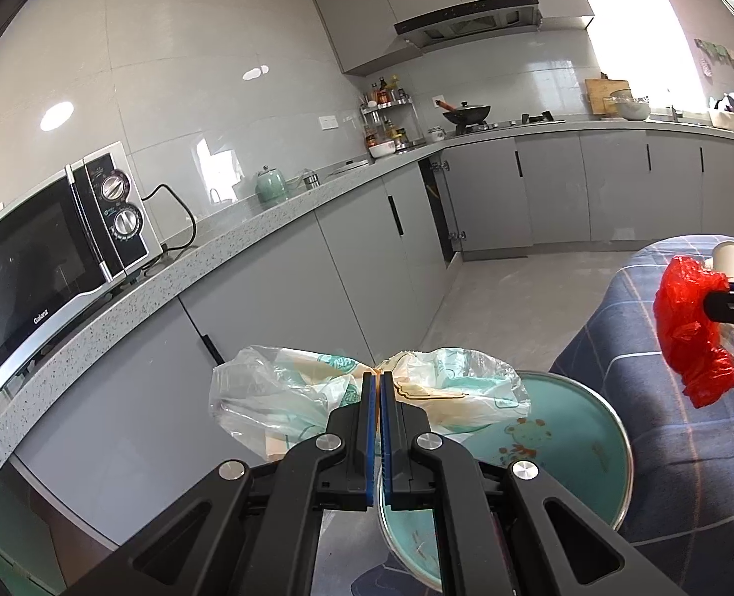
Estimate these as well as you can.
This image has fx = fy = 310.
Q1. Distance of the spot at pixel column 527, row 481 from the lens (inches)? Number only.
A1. 2.3

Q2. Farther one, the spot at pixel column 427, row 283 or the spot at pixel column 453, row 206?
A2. spot at pixel column 453, row 206

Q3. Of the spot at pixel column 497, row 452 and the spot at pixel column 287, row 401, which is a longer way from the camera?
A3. spot at pixel column 497, row 452

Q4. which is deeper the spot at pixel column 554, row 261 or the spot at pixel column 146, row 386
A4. spot at pixel column 554, row 261

